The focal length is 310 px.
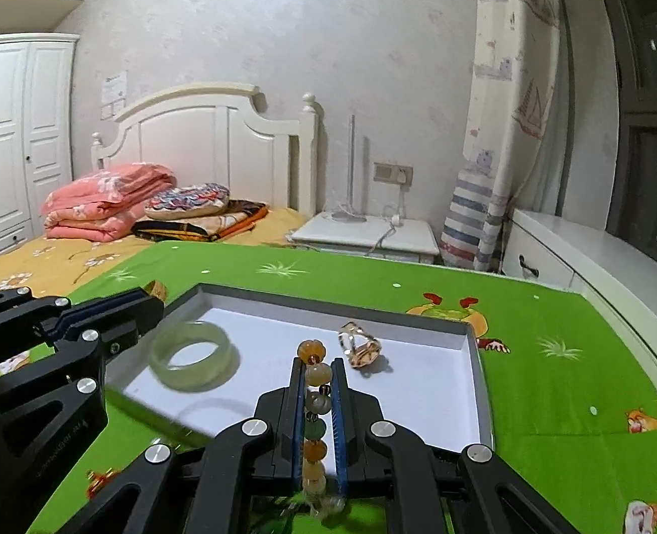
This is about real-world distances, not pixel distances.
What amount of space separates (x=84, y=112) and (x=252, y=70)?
143.6 cm

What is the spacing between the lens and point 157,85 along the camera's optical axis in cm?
137.7

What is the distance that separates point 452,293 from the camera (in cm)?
38.7

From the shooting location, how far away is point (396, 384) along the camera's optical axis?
0.233 m

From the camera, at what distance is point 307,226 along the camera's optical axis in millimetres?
1223

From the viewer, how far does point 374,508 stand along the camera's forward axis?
0.451 ft

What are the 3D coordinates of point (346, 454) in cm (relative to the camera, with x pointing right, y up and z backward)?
(0.5, -4.6, -6.7)

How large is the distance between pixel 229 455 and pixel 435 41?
153.5 centimetres

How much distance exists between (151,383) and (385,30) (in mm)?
1510

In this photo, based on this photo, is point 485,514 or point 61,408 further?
point 61,408

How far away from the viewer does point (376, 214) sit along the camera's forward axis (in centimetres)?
141.4

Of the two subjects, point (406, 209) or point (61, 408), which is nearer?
point (61, 408)

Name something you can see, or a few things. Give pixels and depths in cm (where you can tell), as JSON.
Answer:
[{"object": "white nightstand", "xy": [364, 235], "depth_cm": 113.0}, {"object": "pink blanket", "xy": [103, 202], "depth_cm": 109.0}, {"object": "pale green jade bangle", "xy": [194, 358]}, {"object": "green cartoon-print cloth", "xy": [565, 413], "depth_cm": 18.7}]

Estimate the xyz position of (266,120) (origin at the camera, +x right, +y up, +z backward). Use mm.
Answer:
(-280, 688, -1313)

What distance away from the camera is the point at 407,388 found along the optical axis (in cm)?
22.9

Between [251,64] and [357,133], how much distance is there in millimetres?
642

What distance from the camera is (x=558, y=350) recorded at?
268 mm

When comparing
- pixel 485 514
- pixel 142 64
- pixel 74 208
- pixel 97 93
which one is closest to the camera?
pixel 485 514
